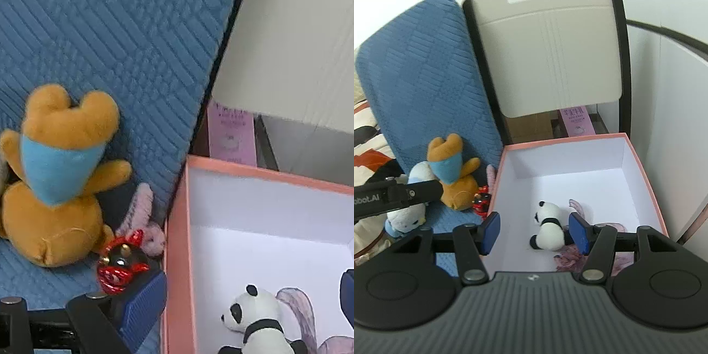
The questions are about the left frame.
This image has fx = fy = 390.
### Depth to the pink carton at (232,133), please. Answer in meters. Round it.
1.12 meters

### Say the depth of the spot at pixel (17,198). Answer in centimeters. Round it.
42 centimeters

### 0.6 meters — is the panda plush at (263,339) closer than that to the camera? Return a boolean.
true

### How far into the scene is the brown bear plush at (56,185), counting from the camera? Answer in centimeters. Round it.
39 centimeters

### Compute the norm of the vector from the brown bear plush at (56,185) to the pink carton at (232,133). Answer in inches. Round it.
31 inches

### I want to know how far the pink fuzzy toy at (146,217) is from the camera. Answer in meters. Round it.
0.46 meters

